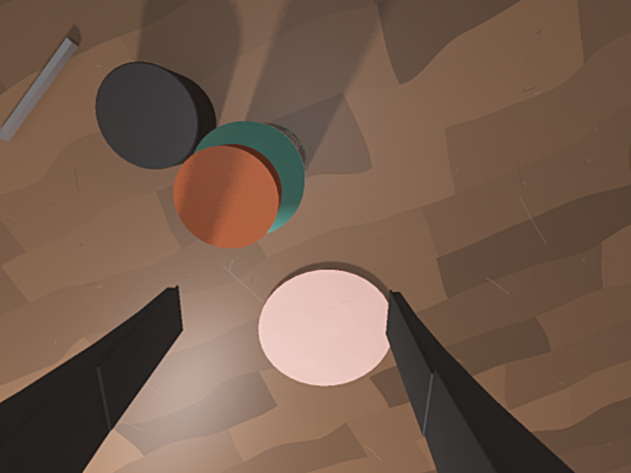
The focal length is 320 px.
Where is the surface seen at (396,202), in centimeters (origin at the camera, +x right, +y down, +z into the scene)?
(5.2, -2.2, 20.8)

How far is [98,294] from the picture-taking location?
22.4cm

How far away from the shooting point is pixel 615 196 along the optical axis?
209 millimetres

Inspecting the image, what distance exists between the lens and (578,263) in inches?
8.80

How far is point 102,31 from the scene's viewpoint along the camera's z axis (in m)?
0.17

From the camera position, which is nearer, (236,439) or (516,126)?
(516,126)

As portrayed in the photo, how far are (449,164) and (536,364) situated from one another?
6.90 inches

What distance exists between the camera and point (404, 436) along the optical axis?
0.889 ft

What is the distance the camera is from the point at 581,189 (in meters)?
0.21

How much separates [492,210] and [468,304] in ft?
0.23

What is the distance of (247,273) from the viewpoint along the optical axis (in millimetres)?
221

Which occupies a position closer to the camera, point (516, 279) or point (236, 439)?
point (516, 279)

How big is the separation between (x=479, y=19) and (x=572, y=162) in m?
0.10

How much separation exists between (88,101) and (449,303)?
0.858ft

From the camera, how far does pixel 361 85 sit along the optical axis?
0.608 feet

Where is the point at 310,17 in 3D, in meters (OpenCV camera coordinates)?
(-0.003, -0.118, 0.174)

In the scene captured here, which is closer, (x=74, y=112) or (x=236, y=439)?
(x=74, y=112)
